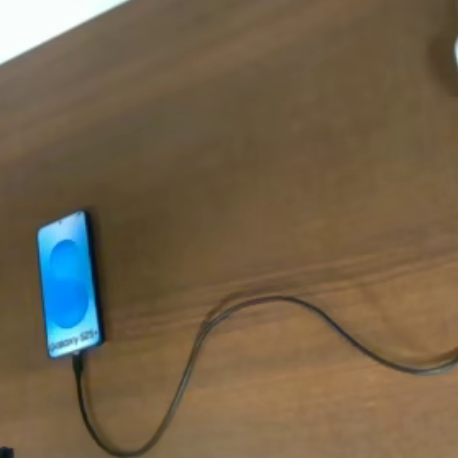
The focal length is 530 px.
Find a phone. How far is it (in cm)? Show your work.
Position in the image: (69, 302)
Edge pixels: (61, 219), (76, 351)
Size in the image = √((76 − 61)² + (351 − 219)²) = 133 px
True size ≈ 15.6 cm
Depth = focal length × true size / size in the image = 530 × 15.6 / 133 = 62.2 cm
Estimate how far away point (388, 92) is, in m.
0.508
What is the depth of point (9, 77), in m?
0.712
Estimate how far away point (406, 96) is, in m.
0.501
